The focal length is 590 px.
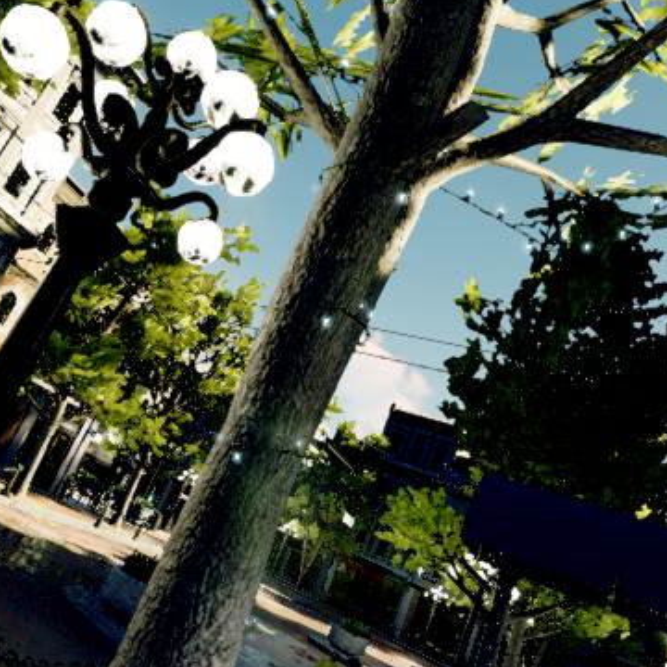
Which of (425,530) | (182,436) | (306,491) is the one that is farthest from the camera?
(182,436)

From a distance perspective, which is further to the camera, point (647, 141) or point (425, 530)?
point (425, 530)

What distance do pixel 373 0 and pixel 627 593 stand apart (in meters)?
7.94

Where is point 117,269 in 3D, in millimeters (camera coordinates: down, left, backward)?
(-1752, 5998, -15570)

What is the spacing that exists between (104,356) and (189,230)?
1416 centimetres

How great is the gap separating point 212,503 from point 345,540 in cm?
3669

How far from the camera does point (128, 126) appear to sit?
99.5 inches

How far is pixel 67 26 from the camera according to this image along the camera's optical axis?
10877 mm

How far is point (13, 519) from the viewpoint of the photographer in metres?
12.3

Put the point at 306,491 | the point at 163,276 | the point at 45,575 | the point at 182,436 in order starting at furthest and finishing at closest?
the point at 182,436 → the point at 306,491 → the point at 163,276 → the point at 45,575

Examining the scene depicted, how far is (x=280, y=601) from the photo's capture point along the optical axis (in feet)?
81.3

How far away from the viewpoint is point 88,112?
233cm

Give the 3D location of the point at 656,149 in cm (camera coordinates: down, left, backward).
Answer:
(-100, -171, -356)

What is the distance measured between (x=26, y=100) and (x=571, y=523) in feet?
58.8

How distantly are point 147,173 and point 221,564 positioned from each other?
164 centimetres

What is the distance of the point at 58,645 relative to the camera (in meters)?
5.84

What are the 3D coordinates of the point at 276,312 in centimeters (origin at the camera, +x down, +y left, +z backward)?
(-8, 25, -238)

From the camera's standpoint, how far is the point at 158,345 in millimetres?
16218

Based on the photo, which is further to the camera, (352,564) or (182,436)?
(182,436)

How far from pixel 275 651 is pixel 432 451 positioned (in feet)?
103

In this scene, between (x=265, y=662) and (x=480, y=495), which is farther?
(x=265, y=662)

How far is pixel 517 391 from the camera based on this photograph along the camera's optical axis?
1073 centimetres

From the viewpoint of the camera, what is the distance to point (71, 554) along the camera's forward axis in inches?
452
